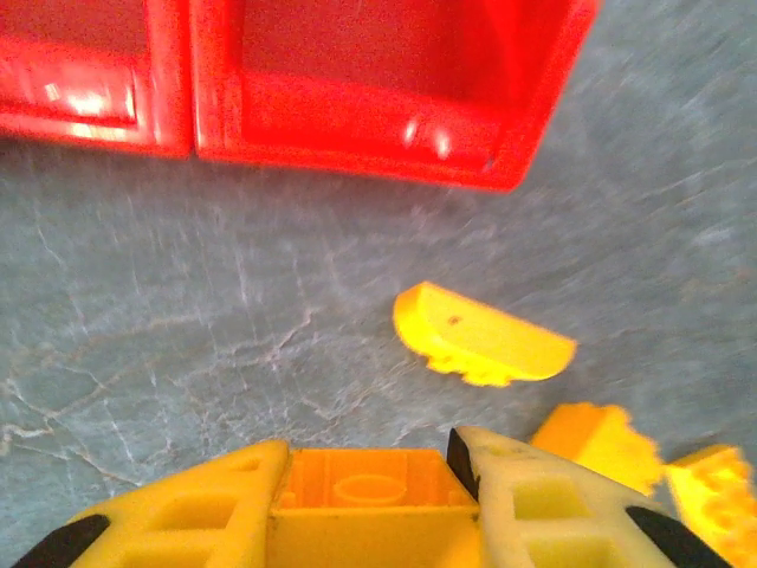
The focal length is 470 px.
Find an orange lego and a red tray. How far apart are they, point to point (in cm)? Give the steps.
Orange lego: pixel (582, 432), depth ≈ 17.3 cm
Red tray: pixel (416, 70), depth ≈ 20.9 cm
Offset in the image plane ≈ 16.3 cm
Depth offset = 20.9 - 17.3 = 3.6 cm
Total distance = sqrt(offset in the image plane^2 + depth offset^2) = sqrt(16.3^2 + 3.6^2) = 16.7 cm
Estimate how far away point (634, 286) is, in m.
0.221
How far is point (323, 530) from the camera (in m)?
0.062
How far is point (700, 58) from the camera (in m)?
0.259
